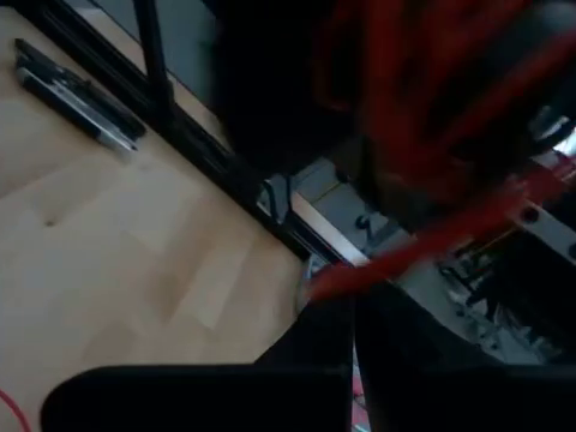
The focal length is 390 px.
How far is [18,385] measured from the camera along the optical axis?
10.23 inches

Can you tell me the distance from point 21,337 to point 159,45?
15.10 inches

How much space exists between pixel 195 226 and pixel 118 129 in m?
0.147

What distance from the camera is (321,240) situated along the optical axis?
664mm

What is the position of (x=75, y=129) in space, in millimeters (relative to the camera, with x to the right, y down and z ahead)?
(-235, -96, 445)

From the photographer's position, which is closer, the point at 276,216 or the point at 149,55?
the point at 149,55

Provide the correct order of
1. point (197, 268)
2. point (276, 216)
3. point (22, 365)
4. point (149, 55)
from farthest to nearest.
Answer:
point (276, 216)
point (149, 55)
point (197, 268)
point (22, 365)

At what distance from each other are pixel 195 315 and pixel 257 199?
9.21 inches

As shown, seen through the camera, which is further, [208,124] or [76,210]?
[208,124]

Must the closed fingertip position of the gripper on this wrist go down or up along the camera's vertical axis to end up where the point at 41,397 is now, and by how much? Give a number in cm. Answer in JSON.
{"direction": "down", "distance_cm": 10.0}

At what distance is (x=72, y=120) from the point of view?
44.5 centimetres

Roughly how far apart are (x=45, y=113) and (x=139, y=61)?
21.9cm

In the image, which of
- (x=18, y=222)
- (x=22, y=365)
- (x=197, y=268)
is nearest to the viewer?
(x=22, y=365)

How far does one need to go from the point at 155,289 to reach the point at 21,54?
302 millimetres

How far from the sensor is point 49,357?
0.928 feet

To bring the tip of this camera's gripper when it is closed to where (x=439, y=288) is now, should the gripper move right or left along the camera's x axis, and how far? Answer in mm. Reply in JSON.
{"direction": "right", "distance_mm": 1441}

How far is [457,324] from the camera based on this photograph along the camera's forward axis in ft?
10.874

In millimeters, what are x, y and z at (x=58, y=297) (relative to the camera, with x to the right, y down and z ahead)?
(-179, 63, 314)

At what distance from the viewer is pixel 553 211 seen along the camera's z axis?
5.61 inches

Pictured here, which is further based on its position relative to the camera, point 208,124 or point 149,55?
point 208,124

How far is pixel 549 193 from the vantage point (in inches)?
5.70

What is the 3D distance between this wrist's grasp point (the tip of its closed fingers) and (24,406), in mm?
257

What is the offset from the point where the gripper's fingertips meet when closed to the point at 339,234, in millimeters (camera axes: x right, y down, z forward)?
(83, 18, 649)

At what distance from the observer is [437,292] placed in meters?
3.490

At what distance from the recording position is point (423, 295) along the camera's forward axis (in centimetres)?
315.4

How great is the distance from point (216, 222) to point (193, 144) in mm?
124

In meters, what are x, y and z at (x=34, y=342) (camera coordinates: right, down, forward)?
(-0.177, 0.089, 0.282)
